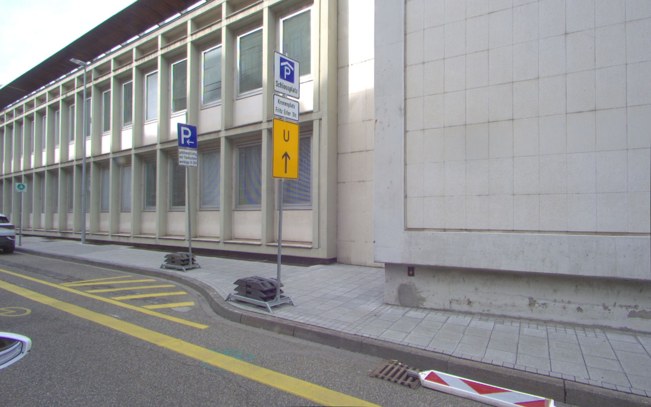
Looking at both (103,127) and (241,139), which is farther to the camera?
(103,127)

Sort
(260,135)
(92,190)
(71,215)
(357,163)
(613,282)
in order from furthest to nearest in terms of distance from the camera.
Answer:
(71,215) > (92,190) > (260,135) > (357,163) > (613,282)

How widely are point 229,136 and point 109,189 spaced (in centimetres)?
921

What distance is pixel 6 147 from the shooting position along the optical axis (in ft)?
83.4

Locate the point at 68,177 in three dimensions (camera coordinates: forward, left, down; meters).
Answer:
(19.04, 14.73, -1.77)

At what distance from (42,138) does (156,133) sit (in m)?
12.8

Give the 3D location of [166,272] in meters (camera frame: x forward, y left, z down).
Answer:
(8.63, 4.14, 1.56)

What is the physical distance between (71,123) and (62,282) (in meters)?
15.8

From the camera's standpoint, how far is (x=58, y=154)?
19.9 meters

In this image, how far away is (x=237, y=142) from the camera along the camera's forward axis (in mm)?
11582

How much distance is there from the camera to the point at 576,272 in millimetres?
4247

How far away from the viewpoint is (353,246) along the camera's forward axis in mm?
9238

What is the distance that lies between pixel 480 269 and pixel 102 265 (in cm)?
1078

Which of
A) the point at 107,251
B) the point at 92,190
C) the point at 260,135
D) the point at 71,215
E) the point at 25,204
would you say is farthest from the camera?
the point at 25,204

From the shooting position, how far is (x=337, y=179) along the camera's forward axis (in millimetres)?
9496

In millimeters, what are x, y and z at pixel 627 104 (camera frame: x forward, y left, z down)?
(4076, -3696, -1236)

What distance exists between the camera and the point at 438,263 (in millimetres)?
4997

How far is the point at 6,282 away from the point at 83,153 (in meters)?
12.9

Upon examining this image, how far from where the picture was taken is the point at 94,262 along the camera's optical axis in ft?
35.2

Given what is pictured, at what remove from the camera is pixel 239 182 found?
11577 mm

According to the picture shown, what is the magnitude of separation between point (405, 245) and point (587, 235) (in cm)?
232

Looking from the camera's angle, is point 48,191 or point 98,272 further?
point 48,191

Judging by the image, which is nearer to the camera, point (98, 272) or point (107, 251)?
point (98, 272)
